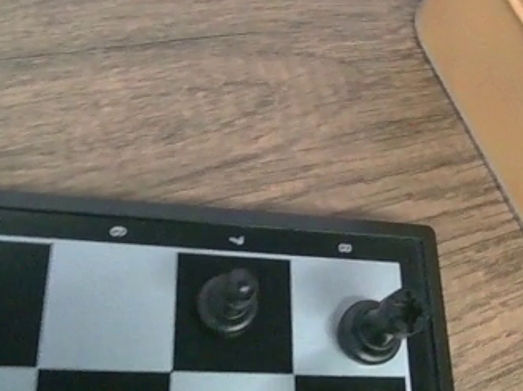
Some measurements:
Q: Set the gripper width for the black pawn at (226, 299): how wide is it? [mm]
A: roughly 15 millimetres
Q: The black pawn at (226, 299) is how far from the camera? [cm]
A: roughly 16 centimetres
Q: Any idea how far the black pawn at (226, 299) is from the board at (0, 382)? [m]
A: roughly 0.06 metres
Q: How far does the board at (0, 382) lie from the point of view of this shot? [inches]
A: roughly 6 inches
